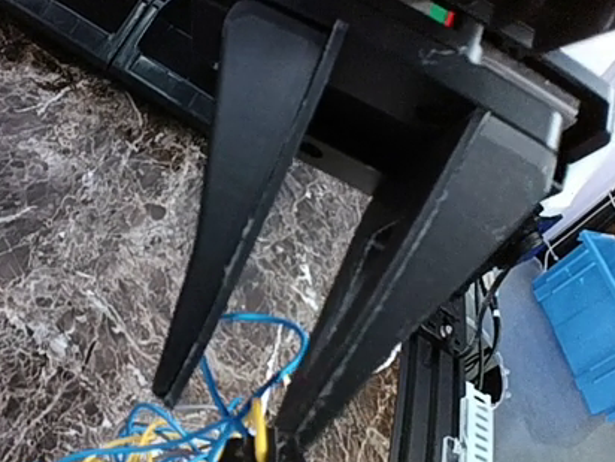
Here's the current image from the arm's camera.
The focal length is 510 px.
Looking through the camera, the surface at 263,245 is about 41 cm away.
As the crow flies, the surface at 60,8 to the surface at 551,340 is 68 cm.
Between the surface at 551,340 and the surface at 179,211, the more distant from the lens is the surface at 551,340.
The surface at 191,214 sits 39 cm from the camera.
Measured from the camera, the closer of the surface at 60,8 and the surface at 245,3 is the surface at 245,3.
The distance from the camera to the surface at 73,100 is 38 cm.
